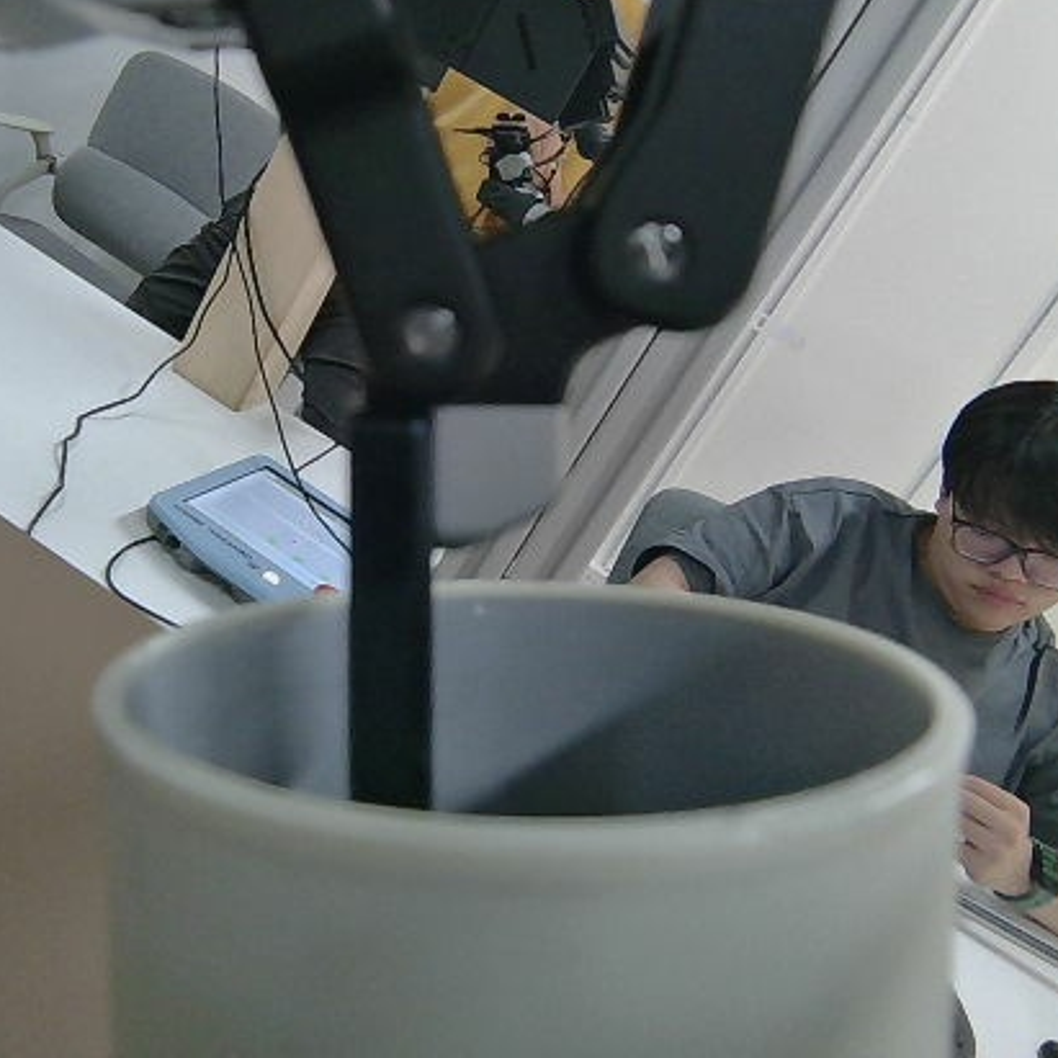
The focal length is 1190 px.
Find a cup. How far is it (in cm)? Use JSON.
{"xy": [686, 850], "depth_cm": 8.7}
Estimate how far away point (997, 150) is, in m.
2.223
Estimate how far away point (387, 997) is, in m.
0.088
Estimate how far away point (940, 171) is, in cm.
225.6
